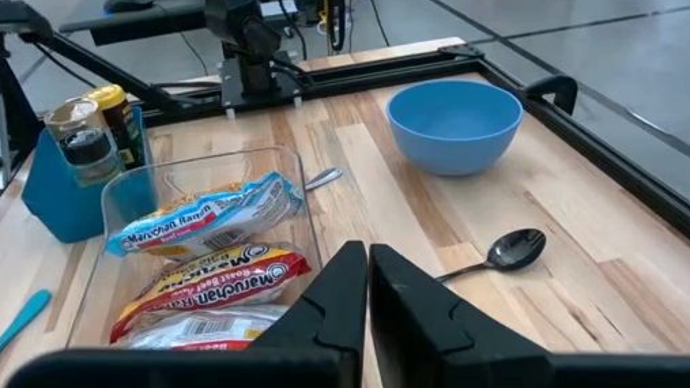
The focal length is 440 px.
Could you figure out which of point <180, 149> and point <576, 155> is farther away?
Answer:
point <180, 149>
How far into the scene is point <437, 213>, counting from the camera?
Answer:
47.3 cm
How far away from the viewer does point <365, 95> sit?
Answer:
71.5 cm
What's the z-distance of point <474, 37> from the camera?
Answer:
327.5 cm
